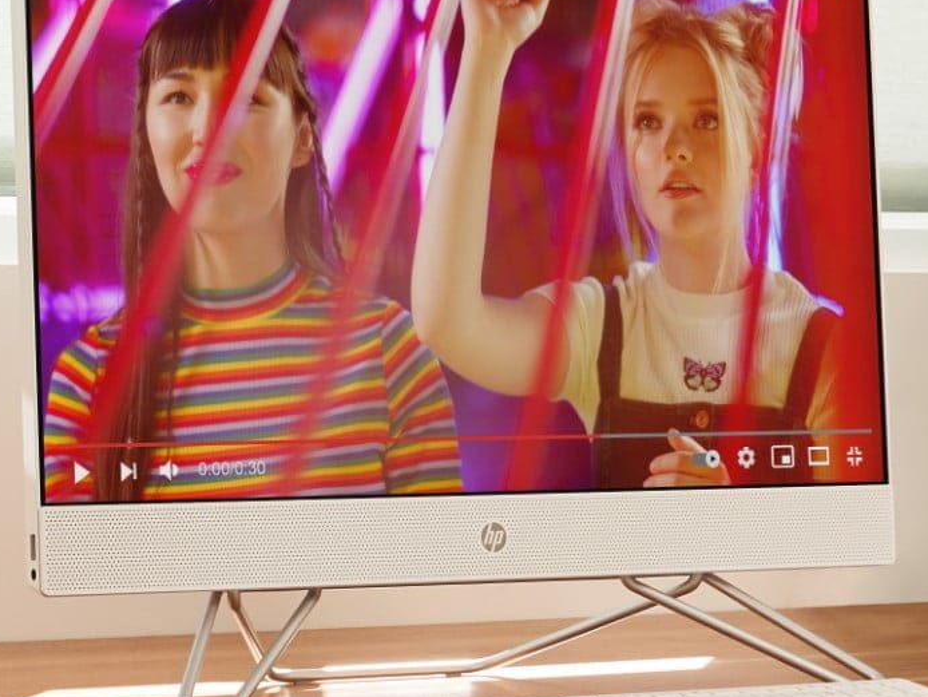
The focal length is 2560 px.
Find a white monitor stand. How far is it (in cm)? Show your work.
Pixel: (492, 660)
Endpoints: (185, 670), (875, 670)
Size in pixels = 875 - 185 = 690 px
Real size ~ 40.3 cm
Depth = focal length * real size / size in pixels = 2560 * 40.3 / 690 = 149.5 cm
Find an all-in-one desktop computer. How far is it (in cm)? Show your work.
Pixel: (449, 285)
Endpoints: (22, 183), (876, 380)
Size in pixels = sqrt((876 - 22)**2 + (380 - 183)**2) = 876 px
Real size ~ 49.9 cm
Depth = focal length * real size / size in pixels = 2560 * 49.9 / 876 = 145.8 cm
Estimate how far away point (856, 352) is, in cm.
153.3
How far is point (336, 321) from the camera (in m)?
1.44
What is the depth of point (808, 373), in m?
1.52
